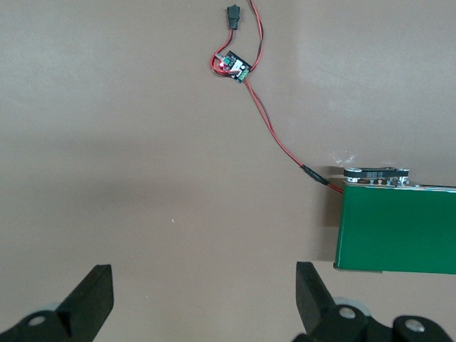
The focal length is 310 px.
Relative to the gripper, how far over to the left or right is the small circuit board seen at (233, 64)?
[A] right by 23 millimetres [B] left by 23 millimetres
A
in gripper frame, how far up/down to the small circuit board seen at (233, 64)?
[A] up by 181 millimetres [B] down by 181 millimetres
A
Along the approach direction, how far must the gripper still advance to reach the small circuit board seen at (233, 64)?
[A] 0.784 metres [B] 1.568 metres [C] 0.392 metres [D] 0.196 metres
C
